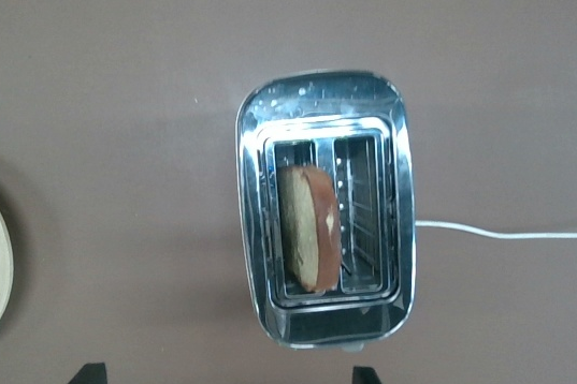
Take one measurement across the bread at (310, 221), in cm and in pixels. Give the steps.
Real span ≈ 10.3 cm
Opposite edges: (306, 166), (315, 291)
Span in pixels = sqrt((315 - 306)^2 + (291 - 166)^2) = 125 px
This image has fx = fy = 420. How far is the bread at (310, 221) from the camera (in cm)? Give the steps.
Depth = focal length * real span / span in pixels = 420 * 10.3 / 125 = 34.6 cm
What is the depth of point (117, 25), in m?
0.52
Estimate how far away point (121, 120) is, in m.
0.53
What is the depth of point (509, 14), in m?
0.52
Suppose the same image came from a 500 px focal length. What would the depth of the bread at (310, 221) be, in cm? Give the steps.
Depth = focal length * real span / span in pixels = 500 * 10.3 / 125 = 41.2 cm
